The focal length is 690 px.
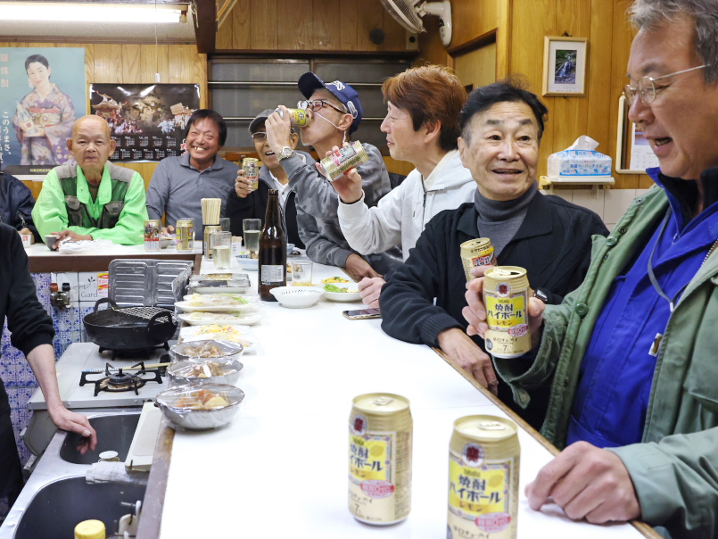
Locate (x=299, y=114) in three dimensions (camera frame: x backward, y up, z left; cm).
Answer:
(-284, 65, 25)

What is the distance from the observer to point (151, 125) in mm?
6277

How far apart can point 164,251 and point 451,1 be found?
3.23 m

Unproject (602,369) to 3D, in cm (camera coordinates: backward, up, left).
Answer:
(-141, -20, -49)

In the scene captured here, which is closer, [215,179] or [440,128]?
[440,128]

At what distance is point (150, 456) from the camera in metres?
1.56

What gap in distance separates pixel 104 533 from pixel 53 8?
4.13 m

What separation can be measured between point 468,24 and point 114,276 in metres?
3.37

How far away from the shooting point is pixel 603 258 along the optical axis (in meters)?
1.51

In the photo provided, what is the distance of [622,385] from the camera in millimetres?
1355

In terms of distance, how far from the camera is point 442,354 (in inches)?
72.4

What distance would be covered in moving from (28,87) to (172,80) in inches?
51.3

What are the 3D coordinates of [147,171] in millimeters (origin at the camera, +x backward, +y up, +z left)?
(-6405, 930, 2014)

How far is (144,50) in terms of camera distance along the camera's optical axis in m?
6.15

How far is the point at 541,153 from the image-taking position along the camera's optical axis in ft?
15.8

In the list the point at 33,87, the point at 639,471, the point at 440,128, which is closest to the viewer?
the point at 639,471

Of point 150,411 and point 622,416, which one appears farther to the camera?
point 150,411

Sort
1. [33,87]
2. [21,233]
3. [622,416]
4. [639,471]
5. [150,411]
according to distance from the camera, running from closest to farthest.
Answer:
[639,471]
[622,416]
[150,411]
[21,233]
[33,87]

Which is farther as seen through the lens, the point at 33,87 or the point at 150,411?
the point at 33,87

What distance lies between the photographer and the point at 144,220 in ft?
15.7

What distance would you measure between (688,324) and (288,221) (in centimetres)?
317

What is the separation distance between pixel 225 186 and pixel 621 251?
3.94m

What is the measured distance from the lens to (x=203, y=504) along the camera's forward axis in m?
1.03
